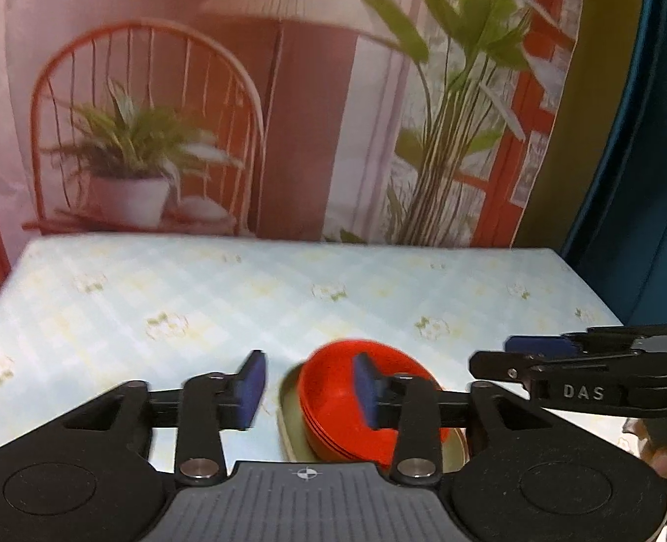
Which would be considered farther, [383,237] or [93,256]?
[383,237]

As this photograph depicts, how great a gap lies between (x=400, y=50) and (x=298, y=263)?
351 millimetres

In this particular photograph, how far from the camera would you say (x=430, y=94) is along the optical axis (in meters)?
0.514

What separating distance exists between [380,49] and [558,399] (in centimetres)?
49.4

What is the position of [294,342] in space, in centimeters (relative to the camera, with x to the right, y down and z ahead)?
(-4.1, 7.6, 38.6)

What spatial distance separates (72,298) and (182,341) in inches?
6.44

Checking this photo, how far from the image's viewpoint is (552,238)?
78.2cm

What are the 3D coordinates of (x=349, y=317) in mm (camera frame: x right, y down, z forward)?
(18, 55, 433)

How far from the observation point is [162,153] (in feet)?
1.656

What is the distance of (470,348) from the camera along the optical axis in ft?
1.386

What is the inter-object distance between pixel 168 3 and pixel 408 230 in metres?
0.545

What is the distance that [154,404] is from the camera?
0.278ft

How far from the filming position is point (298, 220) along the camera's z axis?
0.624 metres

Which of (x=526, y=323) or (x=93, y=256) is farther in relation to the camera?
(x=526, y=323)

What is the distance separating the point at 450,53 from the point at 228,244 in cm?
44.9

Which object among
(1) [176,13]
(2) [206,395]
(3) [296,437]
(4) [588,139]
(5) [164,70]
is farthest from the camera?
(4) [588,139]

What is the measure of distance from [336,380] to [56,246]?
461 mm

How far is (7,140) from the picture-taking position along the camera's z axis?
1.368 feet

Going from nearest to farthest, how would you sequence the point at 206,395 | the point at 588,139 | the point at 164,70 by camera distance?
the point at 206,395
the point at 164,70
the point at 588,139

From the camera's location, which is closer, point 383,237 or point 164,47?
point 164,47

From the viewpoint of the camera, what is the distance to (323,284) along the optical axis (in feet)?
1.573

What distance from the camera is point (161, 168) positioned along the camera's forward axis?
1.700 feet

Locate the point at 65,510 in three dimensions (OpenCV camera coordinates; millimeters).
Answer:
(-42, 39, 38)
